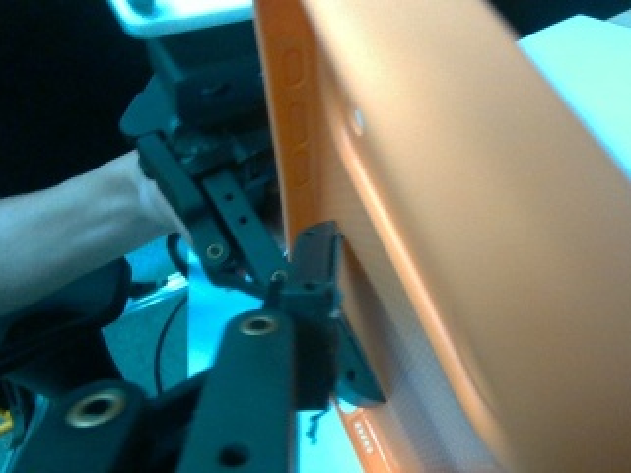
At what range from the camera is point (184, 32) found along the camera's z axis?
12.7cm

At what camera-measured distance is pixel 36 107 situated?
488 millimetres

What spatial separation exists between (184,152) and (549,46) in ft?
1.52

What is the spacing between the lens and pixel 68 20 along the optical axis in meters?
0.45

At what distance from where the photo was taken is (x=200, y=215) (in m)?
0.14

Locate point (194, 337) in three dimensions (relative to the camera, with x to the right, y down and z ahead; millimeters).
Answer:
(-92, 77, 331)

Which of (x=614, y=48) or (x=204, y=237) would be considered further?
(x=614, y=48)

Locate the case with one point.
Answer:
(511, 245)

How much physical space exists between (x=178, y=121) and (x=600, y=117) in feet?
1.16

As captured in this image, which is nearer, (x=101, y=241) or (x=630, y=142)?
(x=101, y=241)

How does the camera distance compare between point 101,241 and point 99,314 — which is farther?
point 99,314

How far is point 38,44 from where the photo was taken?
0.45 m

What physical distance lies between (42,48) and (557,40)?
54.9 cm

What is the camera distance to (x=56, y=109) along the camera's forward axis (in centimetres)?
49.6

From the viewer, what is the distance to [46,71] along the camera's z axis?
18.54 inches

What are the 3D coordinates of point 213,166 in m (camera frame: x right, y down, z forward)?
(-0.035, -0.024, 0.150)

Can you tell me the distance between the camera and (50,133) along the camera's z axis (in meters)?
0.51

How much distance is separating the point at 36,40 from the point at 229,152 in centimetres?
43.2
